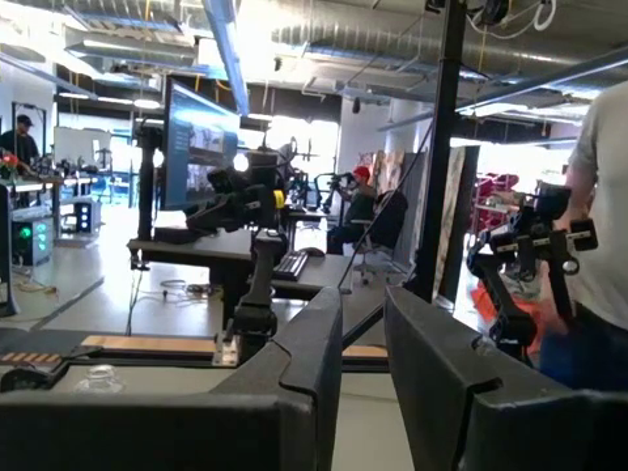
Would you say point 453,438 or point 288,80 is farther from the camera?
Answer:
Point 288,80
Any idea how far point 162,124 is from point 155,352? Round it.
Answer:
Approximately 75 cm
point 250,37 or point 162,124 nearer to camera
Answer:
Point 162,124
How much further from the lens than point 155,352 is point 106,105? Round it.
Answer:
Approximately 443 cm
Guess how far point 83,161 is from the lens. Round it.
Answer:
Approximately 519 cm
